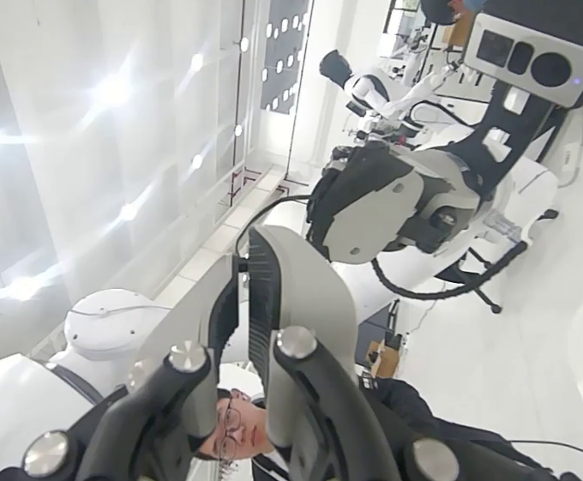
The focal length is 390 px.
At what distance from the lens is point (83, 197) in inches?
160.92

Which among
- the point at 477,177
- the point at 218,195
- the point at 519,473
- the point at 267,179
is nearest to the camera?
the point at 477,177

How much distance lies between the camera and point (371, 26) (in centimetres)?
599.6

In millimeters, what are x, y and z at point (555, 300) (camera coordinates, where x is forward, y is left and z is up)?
(1963, -1206, -286)

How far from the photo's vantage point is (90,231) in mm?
4299

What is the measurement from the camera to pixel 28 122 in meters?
3.360

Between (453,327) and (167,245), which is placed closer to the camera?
(453,327)

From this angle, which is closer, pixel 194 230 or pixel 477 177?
pixel 477 177

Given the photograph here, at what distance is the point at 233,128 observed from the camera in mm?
6600

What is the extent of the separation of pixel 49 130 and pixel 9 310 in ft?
6.491

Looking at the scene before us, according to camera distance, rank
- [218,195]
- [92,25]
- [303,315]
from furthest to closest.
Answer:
[218,195] > [92,25] > [303,315]

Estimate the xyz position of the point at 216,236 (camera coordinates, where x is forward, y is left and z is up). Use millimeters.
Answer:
(6664, 1378, 63)

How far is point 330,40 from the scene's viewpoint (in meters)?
6.251

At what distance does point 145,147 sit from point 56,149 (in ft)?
3.966

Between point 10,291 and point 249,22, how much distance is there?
16.888 ft

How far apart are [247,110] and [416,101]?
14.816 feet

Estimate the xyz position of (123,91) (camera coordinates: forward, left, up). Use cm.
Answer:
(422.1, 195.9, 171.7)

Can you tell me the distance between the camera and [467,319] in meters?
2.940

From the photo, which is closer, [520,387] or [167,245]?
[520,387]

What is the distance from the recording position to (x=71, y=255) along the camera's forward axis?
4140 mm

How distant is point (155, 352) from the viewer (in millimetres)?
89

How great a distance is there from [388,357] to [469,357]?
4.790 feet

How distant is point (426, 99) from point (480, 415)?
2.014 m
